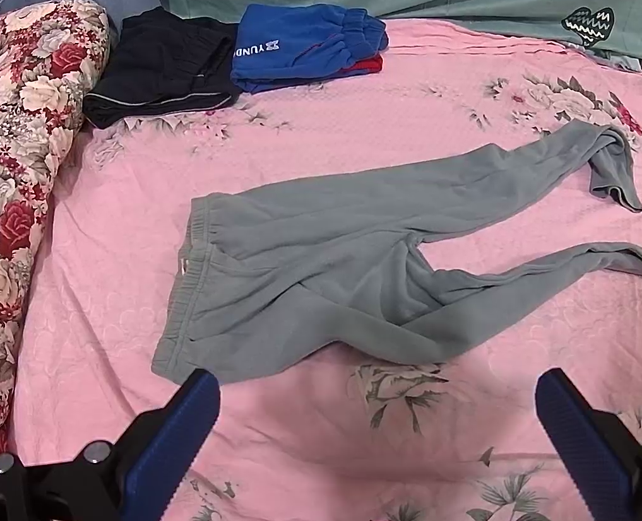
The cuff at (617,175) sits 387 mm from the camera.
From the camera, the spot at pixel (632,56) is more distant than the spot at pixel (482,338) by 272 mm.
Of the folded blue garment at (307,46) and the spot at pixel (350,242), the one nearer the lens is the spot at pixel (350,242).
